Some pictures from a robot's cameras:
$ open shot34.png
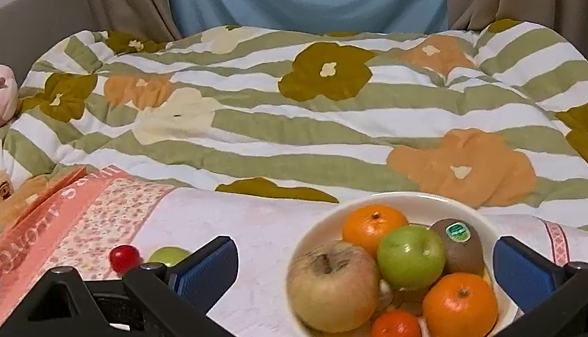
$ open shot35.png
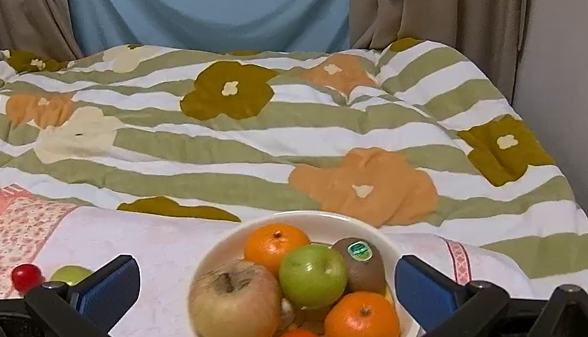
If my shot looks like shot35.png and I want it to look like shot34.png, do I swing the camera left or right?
left
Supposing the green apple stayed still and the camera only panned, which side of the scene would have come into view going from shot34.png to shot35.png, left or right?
right
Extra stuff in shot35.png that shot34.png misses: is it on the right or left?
right
